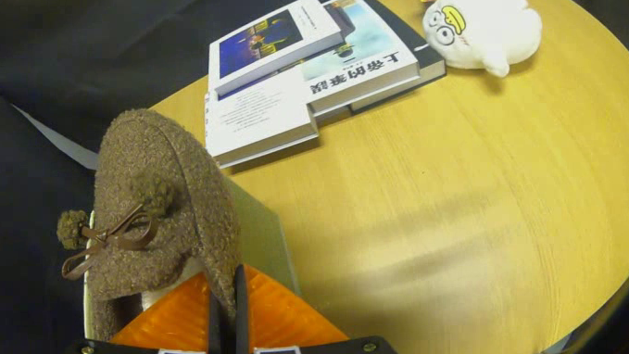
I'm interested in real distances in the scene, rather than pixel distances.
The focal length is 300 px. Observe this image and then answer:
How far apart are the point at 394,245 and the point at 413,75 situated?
25.3 centimetres

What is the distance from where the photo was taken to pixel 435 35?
1.251ft

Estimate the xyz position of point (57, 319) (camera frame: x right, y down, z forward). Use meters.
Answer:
(-0.690, 0.521, 0.557)

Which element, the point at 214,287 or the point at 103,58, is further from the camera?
the point at 103,58

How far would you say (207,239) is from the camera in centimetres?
12.4

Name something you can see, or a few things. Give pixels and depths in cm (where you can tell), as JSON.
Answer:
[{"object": "white plush toy", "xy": [480, 29]}, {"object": "brown fuzzy shoe", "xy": [159, 214]}, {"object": "wooden table", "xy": [461, 205], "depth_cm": 34.0}, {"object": "pale greenish panel", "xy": [267, 237]}]

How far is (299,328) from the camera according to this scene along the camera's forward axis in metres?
0.10

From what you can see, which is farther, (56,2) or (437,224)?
(56,2)

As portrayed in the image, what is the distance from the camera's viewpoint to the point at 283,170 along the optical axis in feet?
1.47

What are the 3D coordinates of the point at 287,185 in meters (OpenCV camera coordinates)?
(-0.038, 0.015, 0.436)

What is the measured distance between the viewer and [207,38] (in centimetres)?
64.8

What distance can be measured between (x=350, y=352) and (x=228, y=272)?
0.228 ft

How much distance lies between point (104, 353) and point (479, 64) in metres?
0.48

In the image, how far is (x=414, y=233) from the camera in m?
0.35

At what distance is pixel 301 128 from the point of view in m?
0.39

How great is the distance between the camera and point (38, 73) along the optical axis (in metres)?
0.54

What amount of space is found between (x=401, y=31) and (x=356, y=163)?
0.26 metres

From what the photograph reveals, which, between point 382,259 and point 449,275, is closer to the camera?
point 449,275
